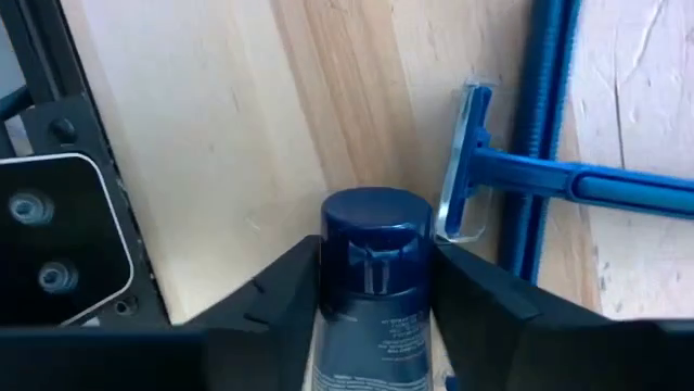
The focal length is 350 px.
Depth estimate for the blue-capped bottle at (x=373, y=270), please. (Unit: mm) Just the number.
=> 79
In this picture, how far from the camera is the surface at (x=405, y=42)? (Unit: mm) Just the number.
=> 97
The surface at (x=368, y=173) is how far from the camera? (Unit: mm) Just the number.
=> 104
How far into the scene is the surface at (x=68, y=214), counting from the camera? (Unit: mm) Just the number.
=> 90
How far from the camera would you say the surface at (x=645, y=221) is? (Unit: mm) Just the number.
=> 99
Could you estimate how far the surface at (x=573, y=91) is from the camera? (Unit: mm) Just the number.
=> 95
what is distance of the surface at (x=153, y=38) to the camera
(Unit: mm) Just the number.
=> 104
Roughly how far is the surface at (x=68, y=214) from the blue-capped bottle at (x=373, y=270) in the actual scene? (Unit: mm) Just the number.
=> 79
